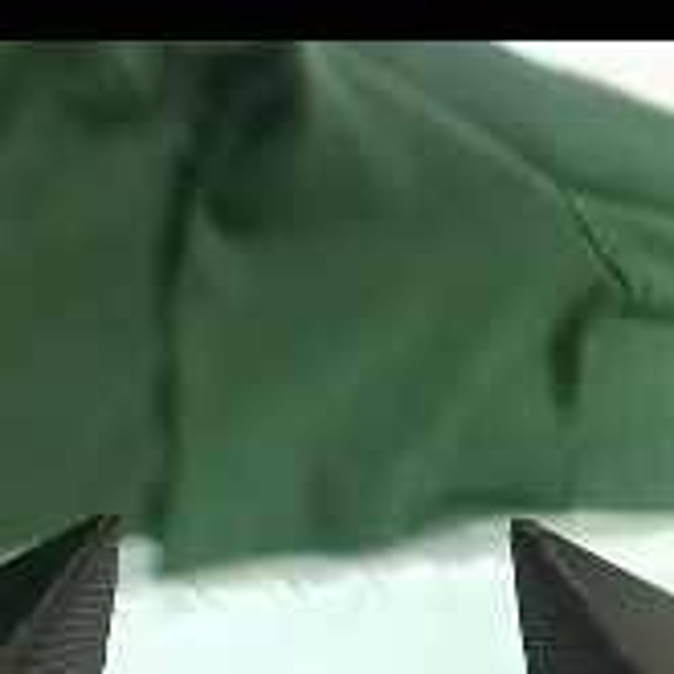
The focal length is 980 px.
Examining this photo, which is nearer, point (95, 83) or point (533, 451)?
point (95, 83)

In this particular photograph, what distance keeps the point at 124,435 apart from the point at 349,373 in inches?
3.18

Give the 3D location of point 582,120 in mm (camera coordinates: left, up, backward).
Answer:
(-93, 82, -380)

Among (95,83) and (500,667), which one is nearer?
(95,83)

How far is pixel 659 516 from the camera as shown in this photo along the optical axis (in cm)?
43.4

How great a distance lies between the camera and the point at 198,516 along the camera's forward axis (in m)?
0.293

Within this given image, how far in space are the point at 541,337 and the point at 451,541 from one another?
8.6 centimetres

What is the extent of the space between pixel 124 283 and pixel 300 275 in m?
0.059

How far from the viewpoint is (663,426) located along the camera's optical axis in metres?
0.429

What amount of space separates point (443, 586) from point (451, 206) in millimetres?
137

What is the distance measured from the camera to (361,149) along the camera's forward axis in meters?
0.319

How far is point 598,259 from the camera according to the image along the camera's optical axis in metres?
0.394

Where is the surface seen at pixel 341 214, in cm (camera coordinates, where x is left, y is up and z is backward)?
(-0.1, 3.9, -31.7)

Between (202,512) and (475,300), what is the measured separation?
128 mm

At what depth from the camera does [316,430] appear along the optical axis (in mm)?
317

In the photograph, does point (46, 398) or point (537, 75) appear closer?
point (46, 398)

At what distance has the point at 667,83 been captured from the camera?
411 millimetres

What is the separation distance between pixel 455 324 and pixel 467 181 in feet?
0.164

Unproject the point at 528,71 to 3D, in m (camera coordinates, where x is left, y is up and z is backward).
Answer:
(-0.069, 0.096, -0.362)

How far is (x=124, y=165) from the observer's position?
272 millimetres

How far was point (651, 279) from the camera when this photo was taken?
415mm
